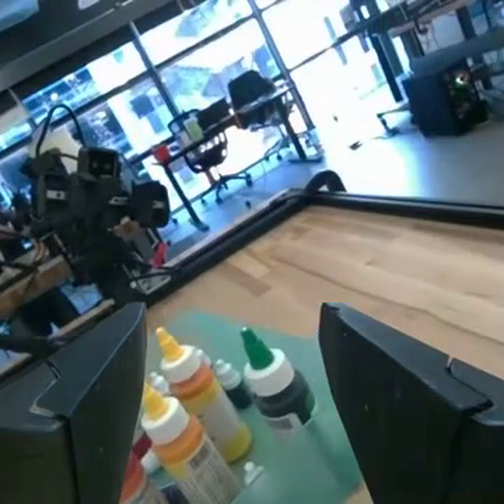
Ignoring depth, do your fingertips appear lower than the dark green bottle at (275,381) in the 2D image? nope
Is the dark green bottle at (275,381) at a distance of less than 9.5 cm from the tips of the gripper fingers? nope
